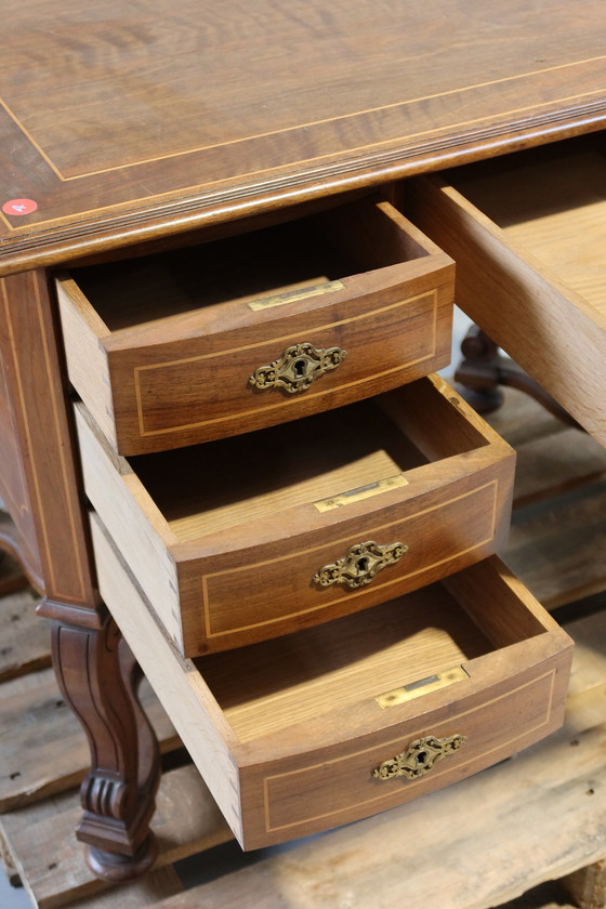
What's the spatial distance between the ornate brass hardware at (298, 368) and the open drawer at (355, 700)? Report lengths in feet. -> About 1.2 feet apart.
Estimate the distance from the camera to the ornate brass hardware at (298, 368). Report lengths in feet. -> The camera is 6.1 feet from the ornate brass hardware at (298, 368).
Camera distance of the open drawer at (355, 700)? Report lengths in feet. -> Roughly 6.6 feet from the viewpoint.
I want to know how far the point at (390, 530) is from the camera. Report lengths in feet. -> Looks like 6.2 feet.
